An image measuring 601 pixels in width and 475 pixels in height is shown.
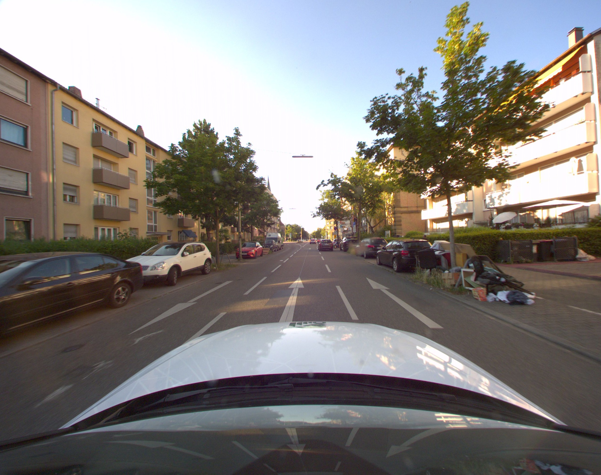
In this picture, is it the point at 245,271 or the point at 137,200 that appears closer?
the point at 245,271

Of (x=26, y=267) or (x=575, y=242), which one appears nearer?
(x=26, y=267)

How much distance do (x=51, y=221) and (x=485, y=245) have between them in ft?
84.7

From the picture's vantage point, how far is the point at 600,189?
39.7 feet

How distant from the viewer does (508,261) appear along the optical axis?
1095 centimetres

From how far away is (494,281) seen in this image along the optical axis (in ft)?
17.8

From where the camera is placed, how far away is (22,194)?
13.3 m

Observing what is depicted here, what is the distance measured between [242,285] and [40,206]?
16.0 m

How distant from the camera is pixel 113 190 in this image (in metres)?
19.2

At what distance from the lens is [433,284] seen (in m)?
7.03

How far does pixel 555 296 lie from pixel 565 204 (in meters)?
14.3

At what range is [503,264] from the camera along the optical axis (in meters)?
10.8

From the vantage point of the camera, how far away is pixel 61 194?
595 inches

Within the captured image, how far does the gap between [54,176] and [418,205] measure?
39464 mm

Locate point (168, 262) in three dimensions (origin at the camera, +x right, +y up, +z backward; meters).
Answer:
(-4.94, -0.93, -8.16)

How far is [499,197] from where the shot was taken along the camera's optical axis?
56.7 feet

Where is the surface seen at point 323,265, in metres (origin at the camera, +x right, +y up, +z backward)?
(1.11, -1.65, -12.97)

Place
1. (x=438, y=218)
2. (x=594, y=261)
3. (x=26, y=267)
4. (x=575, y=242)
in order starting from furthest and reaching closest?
(x=438, y=218), (x=575, y=242), (x=594, y=261), (x=26, y=267)

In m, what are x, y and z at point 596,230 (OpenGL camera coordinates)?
(14.74, 0.28, -11.34)

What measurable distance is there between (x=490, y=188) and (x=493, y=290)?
64.4 feet

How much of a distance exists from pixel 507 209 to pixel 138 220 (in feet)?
108

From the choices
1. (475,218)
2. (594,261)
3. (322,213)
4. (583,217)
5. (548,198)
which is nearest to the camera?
(594,261)
